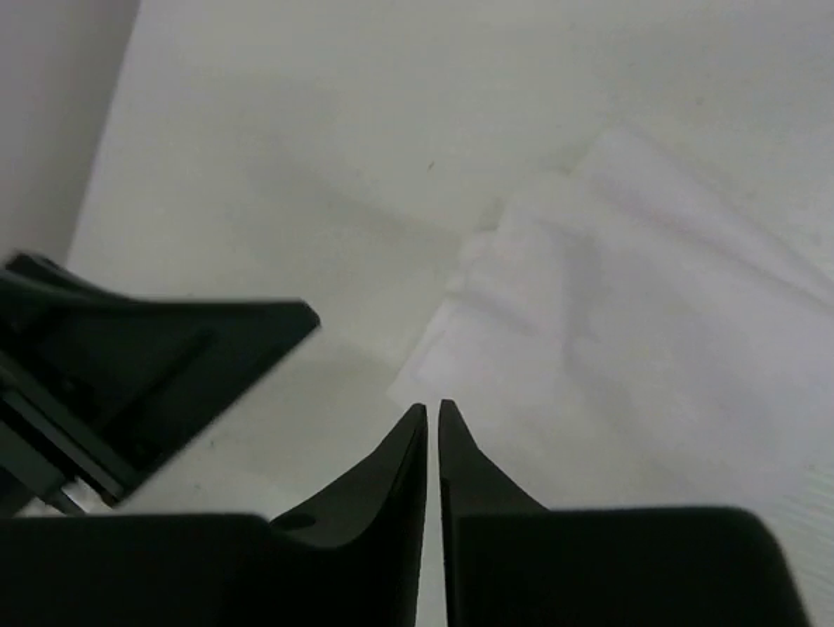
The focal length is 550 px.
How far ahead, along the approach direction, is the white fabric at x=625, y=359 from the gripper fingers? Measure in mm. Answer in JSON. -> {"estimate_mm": 81}
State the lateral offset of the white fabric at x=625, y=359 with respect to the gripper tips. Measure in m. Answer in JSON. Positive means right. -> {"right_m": 0.088}
